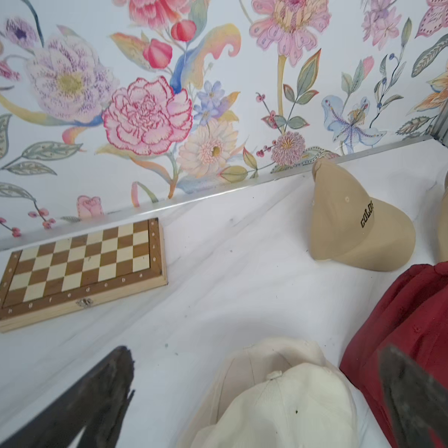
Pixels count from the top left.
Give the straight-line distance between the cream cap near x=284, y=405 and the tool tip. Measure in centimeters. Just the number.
15.0
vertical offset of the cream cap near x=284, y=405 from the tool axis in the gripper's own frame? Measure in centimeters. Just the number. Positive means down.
13.6
